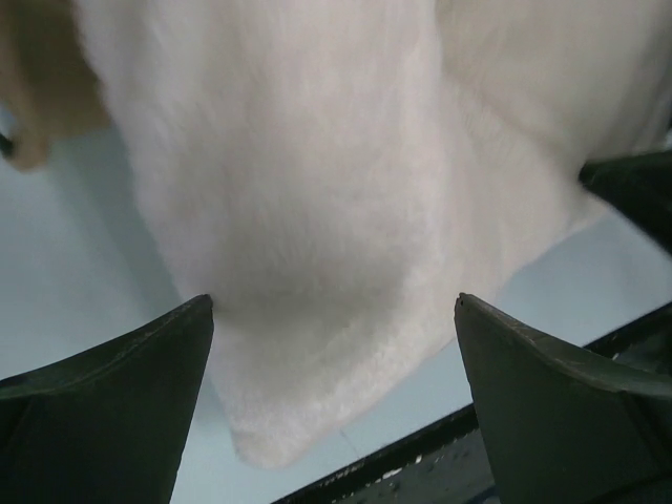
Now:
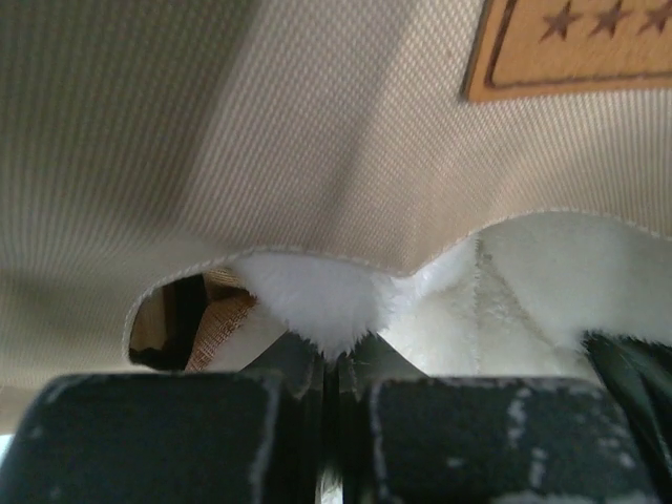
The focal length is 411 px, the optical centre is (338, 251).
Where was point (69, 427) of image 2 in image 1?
on the gripper
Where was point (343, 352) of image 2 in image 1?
on the gripper
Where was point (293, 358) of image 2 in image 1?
on the gripper
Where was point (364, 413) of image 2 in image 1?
on the gripper
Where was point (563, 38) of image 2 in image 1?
out of view
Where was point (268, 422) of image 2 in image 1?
on the gripper
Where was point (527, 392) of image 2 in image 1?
on the gripper
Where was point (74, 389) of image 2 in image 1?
on the gripper
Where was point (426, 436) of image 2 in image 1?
on the gripper
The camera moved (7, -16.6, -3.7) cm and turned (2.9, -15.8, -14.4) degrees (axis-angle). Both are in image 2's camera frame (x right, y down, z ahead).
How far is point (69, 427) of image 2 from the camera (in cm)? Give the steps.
Match in image 1: it moves with the camera, so can't triangulate
Depth by eye ≈ 3.2 cm
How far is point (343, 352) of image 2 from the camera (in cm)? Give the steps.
Match in image 1: it moves with the camera, so can't triangulate
Depth by eye ≈ 9.1 cm
